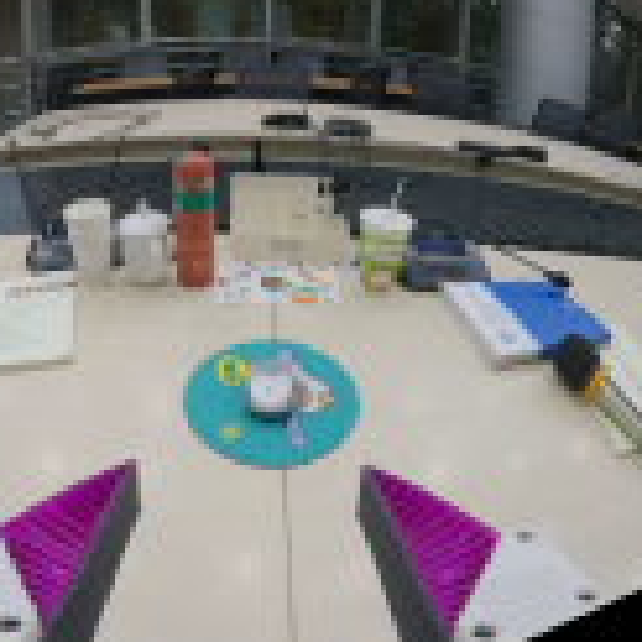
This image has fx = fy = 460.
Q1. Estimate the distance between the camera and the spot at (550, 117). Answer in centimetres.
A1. About 321 centimetres from the camera.

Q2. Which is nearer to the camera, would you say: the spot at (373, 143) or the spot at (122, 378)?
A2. Going with the spot at (122, 378).

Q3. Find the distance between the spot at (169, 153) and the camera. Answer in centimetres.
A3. Roughly 171 centimetres from the viewpoint.

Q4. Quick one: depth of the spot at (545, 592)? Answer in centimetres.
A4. Maybe 8 centimetres.

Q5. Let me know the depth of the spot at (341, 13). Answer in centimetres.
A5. The camera is 441 centimetres from the spot at (341, 13).

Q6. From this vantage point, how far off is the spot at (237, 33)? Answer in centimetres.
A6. About 427 centimetres from the camera.

